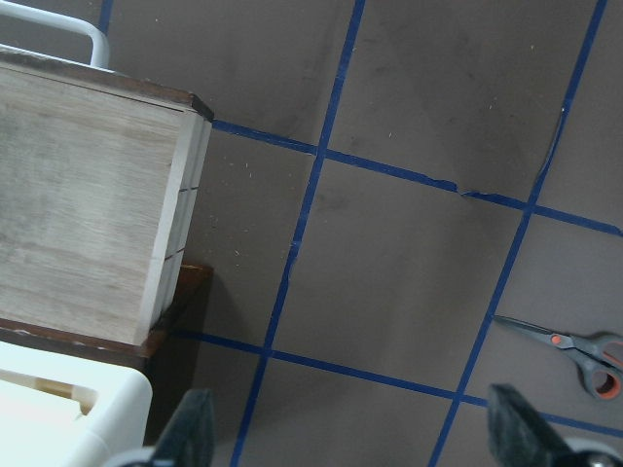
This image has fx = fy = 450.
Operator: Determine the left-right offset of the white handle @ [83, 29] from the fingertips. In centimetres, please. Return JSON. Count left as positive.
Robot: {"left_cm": 18}
